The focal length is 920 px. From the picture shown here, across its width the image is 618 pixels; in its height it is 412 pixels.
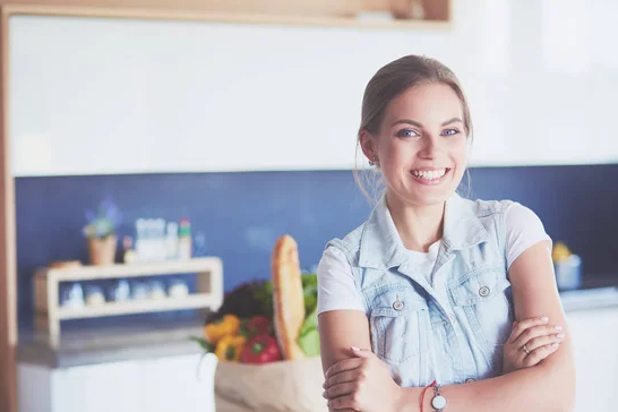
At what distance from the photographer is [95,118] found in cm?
314

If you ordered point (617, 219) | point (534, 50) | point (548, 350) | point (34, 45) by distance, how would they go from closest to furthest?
point (548, 350), point (34, 45), point (534, 50), point (617, 219)

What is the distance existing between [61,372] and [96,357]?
0.12 m

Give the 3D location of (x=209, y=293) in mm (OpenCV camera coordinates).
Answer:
(-377, 334, 3500)

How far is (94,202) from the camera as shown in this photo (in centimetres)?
355

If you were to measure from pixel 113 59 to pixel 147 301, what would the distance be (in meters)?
0.89

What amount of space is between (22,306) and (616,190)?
2833mm

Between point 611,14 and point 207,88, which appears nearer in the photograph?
point 207,88

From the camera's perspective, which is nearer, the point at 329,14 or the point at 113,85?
the point at 113,85

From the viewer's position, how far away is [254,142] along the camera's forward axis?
3376mm

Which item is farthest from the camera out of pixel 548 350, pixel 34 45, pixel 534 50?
pixel 534 50

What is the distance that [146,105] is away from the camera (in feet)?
10.5

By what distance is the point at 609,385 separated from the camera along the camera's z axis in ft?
12.0

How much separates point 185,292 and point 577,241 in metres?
2.05

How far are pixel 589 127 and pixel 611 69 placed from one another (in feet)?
0.89

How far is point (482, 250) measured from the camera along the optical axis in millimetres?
1455

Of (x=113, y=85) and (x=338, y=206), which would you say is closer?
(x=113, y=85)

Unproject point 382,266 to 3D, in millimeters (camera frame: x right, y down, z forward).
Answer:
(114, 94, 1437)

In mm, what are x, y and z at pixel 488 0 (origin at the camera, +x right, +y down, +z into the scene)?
(716, -820, 3685)

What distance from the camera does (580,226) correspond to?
4.50 m

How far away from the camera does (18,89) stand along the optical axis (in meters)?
3.04

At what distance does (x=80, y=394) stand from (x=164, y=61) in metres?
1.16

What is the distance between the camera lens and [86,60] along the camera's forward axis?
3109mm
